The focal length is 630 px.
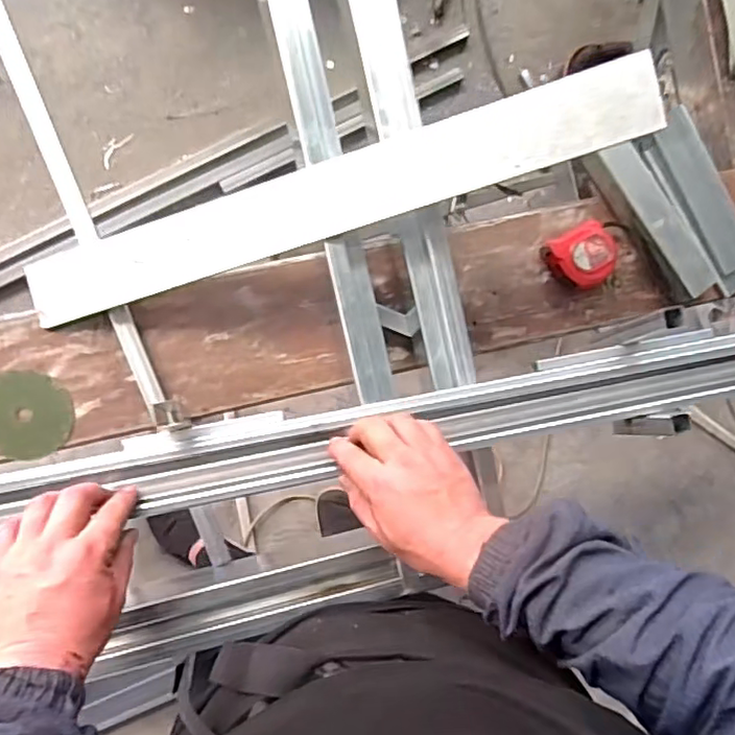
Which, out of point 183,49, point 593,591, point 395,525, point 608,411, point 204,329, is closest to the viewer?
point 593,591

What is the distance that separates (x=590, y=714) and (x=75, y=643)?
0.345 metres

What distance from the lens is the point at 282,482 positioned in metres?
0.577

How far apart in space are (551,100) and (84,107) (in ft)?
3.584

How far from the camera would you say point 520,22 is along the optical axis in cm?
149.4

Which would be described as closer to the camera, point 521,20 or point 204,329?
point 204,329

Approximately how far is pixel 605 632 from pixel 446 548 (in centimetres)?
12.4

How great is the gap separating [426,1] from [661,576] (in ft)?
4.550

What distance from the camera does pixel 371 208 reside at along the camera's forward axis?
2.039 feet

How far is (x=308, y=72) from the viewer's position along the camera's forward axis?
641 millimetres

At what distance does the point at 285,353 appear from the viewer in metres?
0.704

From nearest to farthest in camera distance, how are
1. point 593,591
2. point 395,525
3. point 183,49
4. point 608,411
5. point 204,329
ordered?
point 593,591, point 395,525, point 608,411, point 204,329, point 183,49

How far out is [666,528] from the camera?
1.438 metres

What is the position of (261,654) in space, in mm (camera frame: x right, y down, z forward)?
(-70, 190, 401)

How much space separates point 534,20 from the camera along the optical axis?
1503 millimetres

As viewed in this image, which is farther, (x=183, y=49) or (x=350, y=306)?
(x=183, y=49)

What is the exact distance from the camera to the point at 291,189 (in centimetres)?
62.8

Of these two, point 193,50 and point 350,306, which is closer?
point 350,306

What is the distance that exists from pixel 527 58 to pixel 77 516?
1400 millimetres

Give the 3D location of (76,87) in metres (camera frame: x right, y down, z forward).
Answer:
(-0.580, -0.551, 1.342)

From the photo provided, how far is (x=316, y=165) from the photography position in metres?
0.626

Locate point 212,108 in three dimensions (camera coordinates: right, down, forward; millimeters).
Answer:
(-327, -540, 1413)

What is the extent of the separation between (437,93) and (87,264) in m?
1.039
